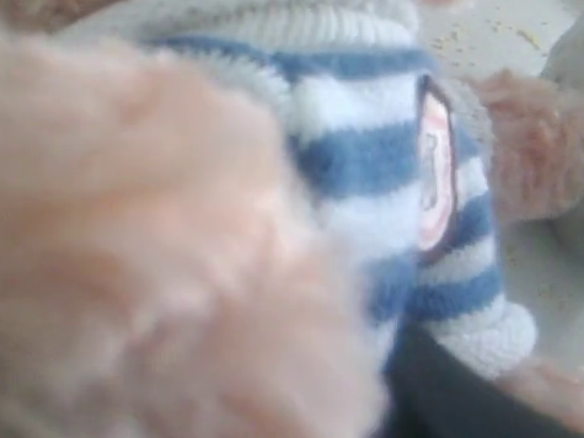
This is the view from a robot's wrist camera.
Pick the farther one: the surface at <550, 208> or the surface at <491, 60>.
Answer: The surface at <491, 60>
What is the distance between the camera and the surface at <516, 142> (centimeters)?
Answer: 17.5cm
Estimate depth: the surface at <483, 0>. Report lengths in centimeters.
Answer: 27.3cm
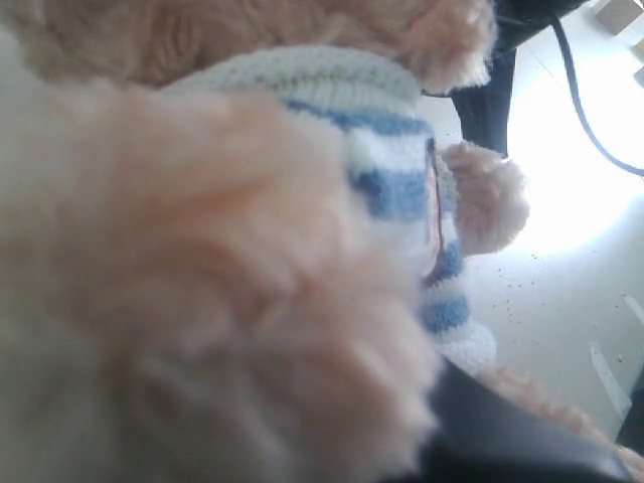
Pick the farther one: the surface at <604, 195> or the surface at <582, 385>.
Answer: The surface at <604, 195>
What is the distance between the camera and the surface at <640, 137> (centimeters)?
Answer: 84.0cm
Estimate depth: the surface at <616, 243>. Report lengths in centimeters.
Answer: 57.6cm
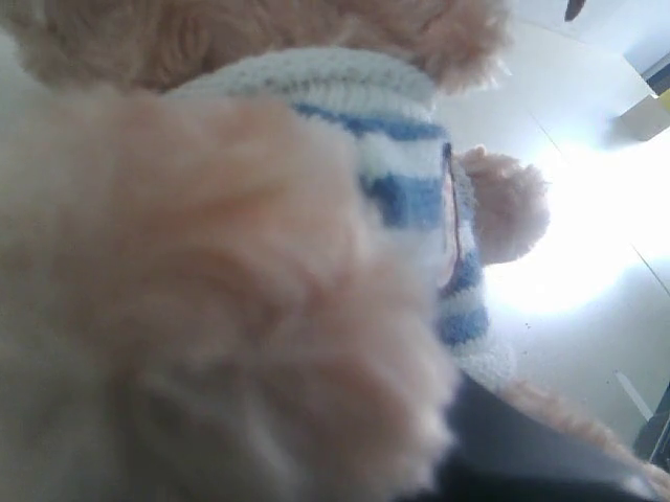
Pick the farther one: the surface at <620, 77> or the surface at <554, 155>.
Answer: The surface at <620, 77>
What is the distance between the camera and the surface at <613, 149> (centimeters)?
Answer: 101.7cm
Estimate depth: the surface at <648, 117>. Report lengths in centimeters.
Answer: 133.6cm
